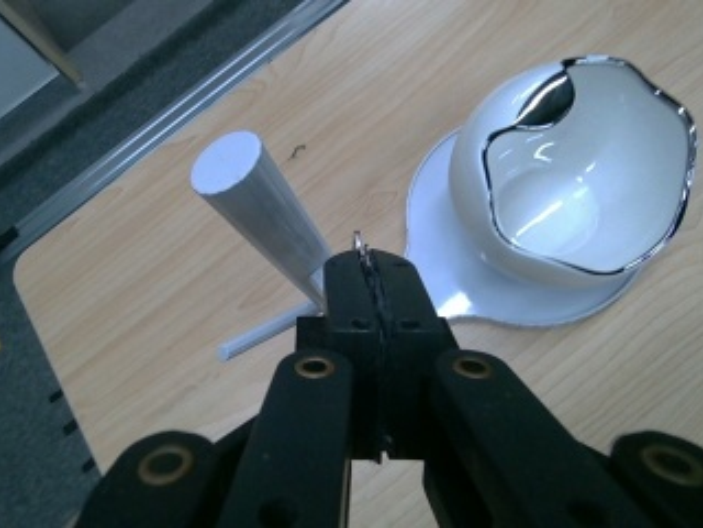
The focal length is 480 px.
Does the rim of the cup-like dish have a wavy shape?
Yes, its rim is wavy.
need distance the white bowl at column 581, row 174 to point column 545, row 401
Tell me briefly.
Roughly 0.160 metres in a straight line.
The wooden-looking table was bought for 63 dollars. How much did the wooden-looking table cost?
63 dollars
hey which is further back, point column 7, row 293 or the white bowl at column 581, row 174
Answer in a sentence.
Point column 7, row 293 is more distant.
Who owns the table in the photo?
Can't tell from the photo
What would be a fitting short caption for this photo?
Robot gripper above a tabletop with white dishware
